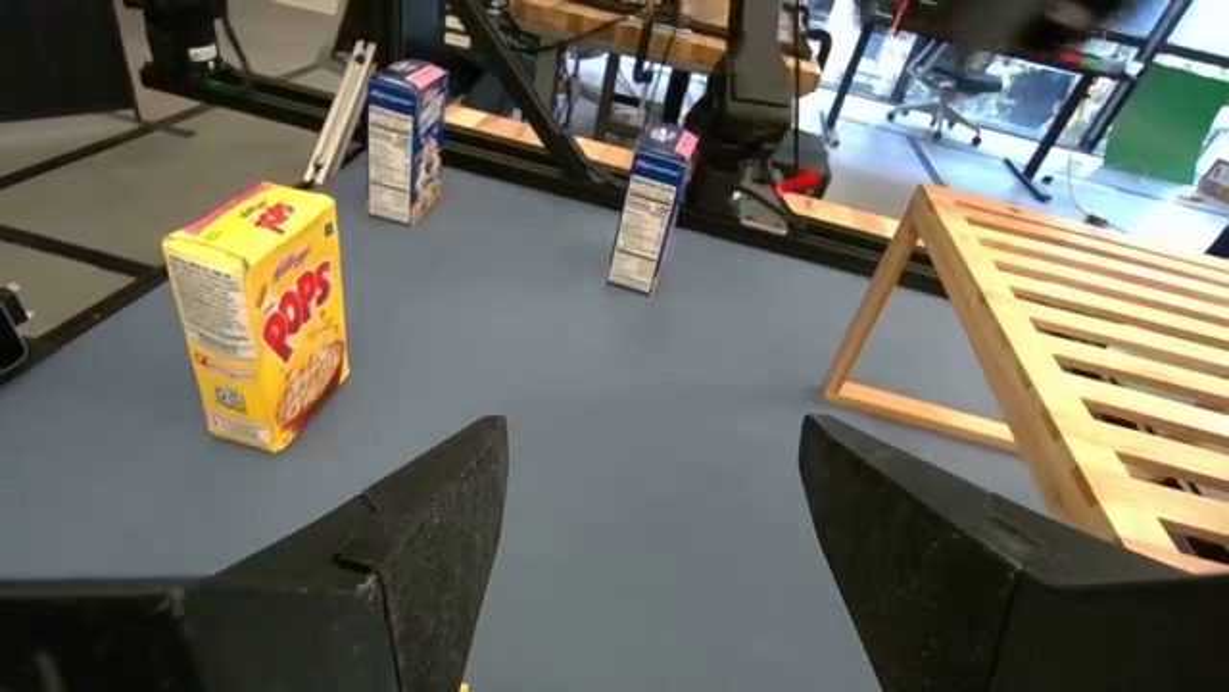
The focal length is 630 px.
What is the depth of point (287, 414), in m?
0.327
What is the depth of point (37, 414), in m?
0.320
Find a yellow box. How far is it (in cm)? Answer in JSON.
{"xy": [254, 258], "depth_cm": 26.6}
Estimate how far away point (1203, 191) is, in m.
3.417
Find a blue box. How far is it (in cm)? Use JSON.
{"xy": [408, 89], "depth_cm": 47.0}
